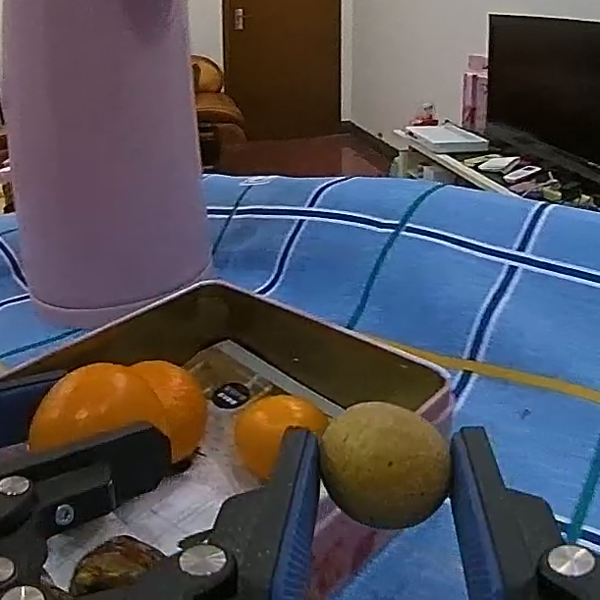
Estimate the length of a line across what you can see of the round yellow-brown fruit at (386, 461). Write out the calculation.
Real size ≈ 2.4 cm
Edges: (386, 403), (386, 528)
Size in the image = 528 − 403 = 125 px
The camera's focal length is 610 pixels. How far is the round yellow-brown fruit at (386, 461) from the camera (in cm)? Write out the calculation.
Depth = focal length × real size ÷ size in the image = 610 × 2.4 ÷ 125 = 11.7 cm
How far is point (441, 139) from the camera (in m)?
2.225
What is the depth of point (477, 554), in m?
0.085
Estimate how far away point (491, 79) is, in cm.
214.2
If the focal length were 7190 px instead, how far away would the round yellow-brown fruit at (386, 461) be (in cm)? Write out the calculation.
Depth = focal length × real size ÷ size in the image = 7190 × 2.4 ÷ 125 = 138.0 cm
